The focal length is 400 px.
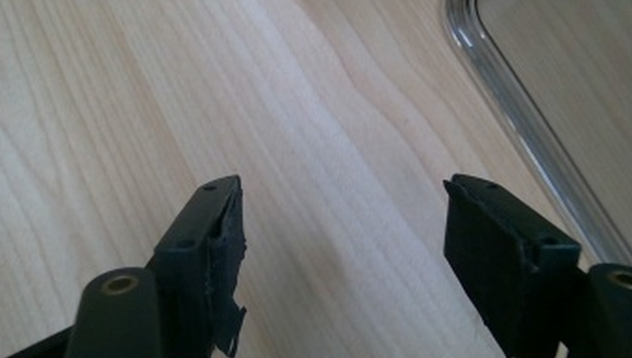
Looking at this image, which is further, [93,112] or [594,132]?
[594,132]

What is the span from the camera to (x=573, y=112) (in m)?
0.18

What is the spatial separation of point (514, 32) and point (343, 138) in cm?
10.1

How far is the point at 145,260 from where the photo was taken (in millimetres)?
124

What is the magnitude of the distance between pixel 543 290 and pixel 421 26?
133 millimetres

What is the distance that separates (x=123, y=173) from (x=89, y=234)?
2.1 cm

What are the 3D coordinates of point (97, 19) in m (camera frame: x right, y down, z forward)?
(-0.076, -0.055, 0.137)

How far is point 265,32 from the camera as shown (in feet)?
0.50

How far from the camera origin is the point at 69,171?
0.12 m

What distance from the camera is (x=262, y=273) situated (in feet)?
0.43

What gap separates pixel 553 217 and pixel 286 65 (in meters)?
0.12

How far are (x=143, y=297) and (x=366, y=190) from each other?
9.8 cm

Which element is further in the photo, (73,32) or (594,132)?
(594,132)

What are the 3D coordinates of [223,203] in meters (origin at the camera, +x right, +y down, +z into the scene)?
(-0.019, 0.005, 0.084)

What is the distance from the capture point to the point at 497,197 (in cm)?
8.4

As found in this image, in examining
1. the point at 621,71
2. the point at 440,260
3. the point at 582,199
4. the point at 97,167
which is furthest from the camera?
the point at 621,71

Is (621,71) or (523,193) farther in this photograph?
(621,71)

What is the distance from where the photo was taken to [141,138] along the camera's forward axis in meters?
0.13

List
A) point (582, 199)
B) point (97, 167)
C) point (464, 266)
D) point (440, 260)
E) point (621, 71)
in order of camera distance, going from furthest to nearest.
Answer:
point (621, 71)
point (582, 199)
point (440, 260)
point (97, 167)
point (464, 266)

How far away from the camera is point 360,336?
0.14 meters

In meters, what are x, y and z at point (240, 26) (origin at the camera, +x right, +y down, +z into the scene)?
(-0.028, -0.057, 0.150)

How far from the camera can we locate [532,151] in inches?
6.73
